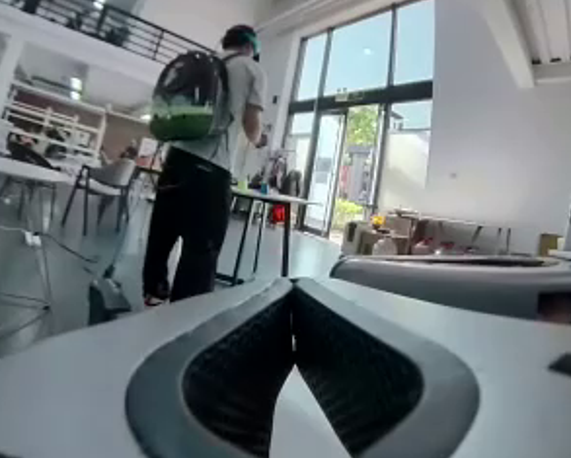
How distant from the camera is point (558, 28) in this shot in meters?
1.718

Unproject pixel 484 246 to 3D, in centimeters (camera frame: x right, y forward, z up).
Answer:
(205.5, 283.2, -29.5)

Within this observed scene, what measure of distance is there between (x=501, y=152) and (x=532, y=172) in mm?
435

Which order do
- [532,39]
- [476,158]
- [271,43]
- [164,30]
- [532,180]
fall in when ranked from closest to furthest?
[532,39]
[532,180]
[476,158]
[164,30]
[271,43]

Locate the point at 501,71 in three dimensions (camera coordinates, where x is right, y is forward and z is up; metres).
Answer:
(2.755, 2.788, 1.779)

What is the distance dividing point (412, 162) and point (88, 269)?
4.187 m

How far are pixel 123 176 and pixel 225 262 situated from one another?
1246mm

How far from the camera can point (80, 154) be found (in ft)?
19.245

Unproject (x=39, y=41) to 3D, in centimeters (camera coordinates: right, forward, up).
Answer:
(-455.8, 367.5, 296.9)

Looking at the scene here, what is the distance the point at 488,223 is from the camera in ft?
10.272

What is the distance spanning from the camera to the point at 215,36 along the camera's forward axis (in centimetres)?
585.7

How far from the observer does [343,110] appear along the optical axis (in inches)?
202.47

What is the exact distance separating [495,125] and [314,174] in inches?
134.27

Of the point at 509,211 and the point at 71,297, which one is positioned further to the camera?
the point at 509,211

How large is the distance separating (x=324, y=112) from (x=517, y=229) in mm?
4015

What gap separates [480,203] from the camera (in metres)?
3.193

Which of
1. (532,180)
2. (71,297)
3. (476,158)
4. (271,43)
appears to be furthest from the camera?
(271,43)

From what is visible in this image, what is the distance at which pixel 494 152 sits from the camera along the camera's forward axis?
3026mm

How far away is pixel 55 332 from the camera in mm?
1148

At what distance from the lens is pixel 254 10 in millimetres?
6093

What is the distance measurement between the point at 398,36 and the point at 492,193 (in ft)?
10.537

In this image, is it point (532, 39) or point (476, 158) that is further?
point (476, 158)

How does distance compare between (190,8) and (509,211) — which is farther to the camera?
(190,8)
